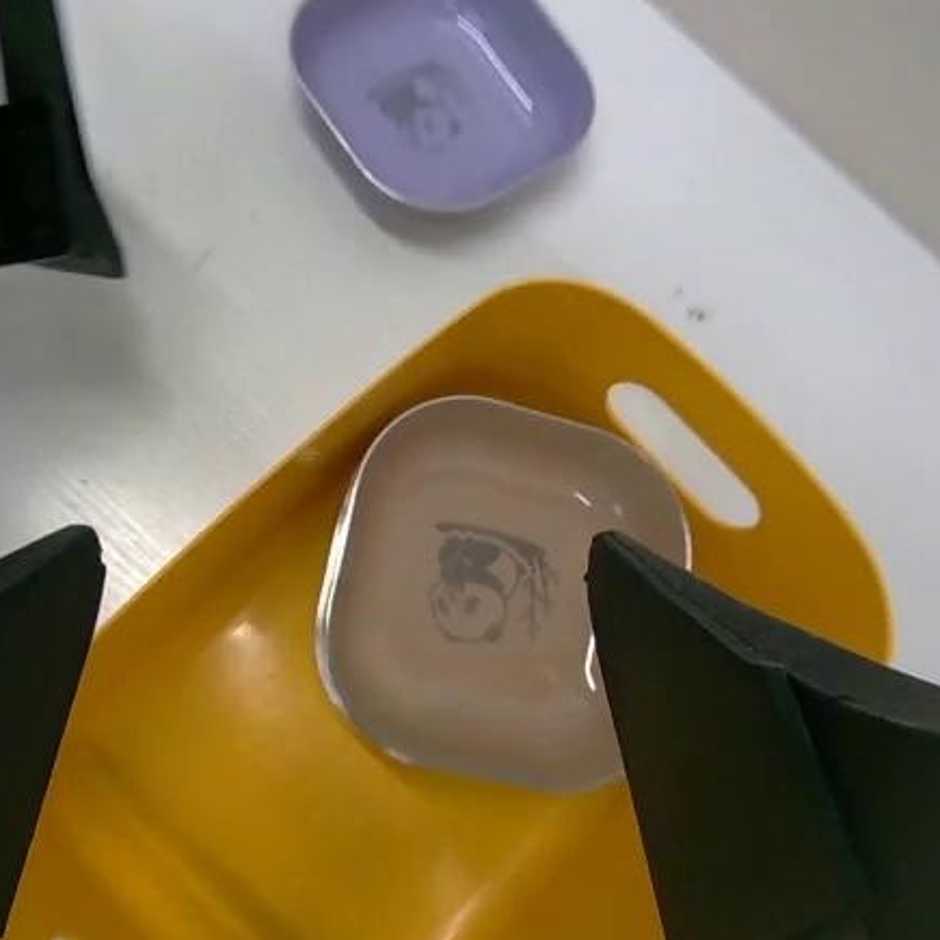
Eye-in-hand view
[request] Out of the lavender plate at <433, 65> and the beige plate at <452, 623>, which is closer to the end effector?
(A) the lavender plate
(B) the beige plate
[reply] B
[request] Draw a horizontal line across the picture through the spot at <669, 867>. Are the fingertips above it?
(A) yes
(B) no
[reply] A
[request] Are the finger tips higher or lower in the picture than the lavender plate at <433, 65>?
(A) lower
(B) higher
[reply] A
